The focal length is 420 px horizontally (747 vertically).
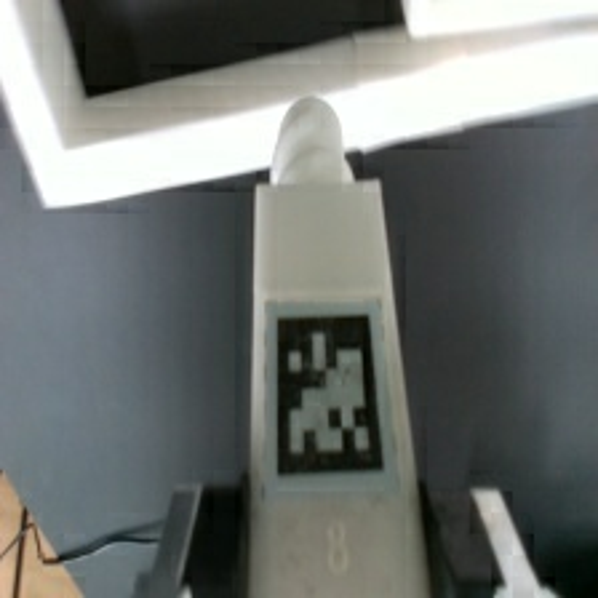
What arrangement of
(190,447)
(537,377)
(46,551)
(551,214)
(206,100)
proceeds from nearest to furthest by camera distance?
(206,100)
(551,214)
(537,377)
(190,447)
(46,551)

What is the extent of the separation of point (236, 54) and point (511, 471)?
12.25 inches

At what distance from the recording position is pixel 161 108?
22.1cm

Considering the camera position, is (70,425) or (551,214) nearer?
(551,214)

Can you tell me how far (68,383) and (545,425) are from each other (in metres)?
0.388

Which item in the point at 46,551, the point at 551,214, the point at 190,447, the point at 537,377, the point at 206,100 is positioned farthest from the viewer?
the point at 46,551

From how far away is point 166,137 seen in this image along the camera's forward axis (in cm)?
21.4

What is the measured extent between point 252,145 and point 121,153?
68 millimetres

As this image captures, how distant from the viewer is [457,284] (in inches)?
11.47

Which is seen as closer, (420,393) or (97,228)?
(97,228)

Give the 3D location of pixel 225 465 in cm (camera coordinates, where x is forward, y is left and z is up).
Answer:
(37.8, 7.0, -8.7)

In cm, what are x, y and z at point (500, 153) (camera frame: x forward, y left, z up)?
(25.1, -11.7, 4.7)

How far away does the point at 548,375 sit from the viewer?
0.327 metres

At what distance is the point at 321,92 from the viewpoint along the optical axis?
8.17 inches

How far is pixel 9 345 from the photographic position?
1.042ft

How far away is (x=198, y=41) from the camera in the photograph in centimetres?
22.6

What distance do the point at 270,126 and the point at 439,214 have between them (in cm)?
12.0

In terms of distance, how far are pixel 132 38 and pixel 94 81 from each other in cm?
2.8

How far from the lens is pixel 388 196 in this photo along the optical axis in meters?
0.264

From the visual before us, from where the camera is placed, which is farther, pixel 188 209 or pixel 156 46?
pixel 188 209

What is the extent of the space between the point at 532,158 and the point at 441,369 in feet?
0.365

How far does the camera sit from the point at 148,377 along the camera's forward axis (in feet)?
1.089

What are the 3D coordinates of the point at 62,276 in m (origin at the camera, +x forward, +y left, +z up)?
(0.291, 0.165, 0.007)
